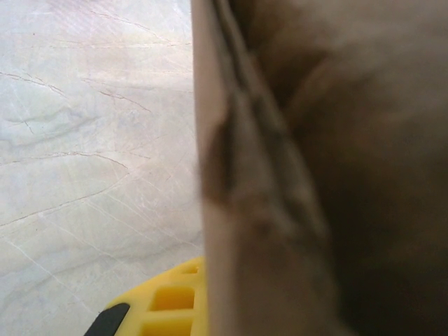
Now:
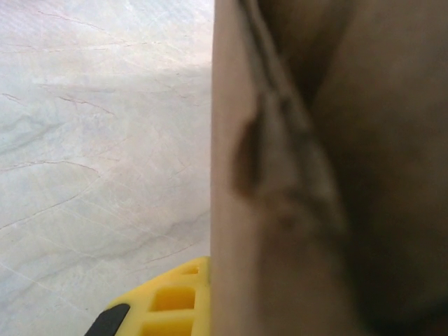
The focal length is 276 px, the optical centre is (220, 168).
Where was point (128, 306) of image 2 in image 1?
on the gripper
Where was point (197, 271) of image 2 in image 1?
on the gripper
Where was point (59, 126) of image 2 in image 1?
[96, 119]
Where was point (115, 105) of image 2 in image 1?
[153, 102]
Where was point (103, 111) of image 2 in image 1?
[140, 108]
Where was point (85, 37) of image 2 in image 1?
[131, 36]
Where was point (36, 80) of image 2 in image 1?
[80, 74]
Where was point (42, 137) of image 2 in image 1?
[78, 129]
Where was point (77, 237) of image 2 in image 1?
[99, 234]
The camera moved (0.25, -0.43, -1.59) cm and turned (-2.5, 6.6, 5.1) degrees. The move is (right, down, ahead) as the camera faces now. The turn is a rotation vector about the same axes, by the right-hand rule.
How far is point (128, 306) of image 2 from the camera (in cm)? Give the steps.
Match in image 1: it moves with the camera, so can't triangulate
Depth by eye: about 6.0 cm
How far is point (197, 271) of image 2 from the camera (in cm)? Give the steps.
Match in image 1: it moves with the camera, so can't triangulate
Depth by eye: about 8.0 cm
